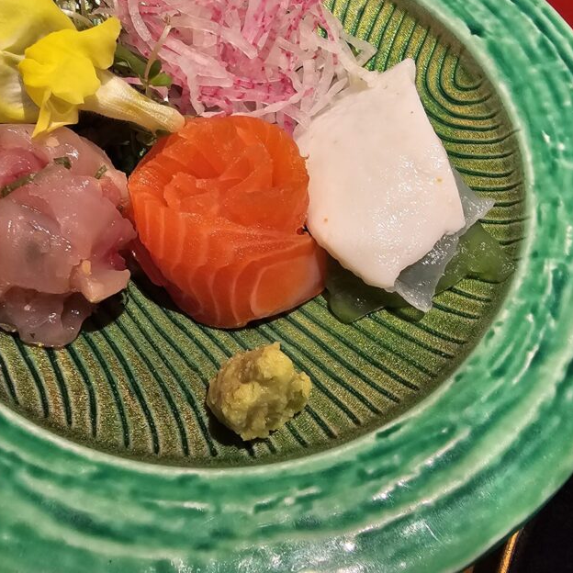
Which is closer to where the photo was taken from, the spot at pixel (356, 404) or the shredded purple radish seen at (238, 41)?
That's the spot at pixel (356, 404).
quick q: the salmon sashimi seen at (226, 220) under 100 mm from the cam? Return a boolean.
False
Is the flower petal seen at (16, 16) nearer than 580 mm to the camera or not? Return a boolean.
True
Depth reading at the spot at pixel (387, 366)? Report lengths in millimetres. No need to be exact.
The camera is 245 mm from the spot at pixel (387, 366).
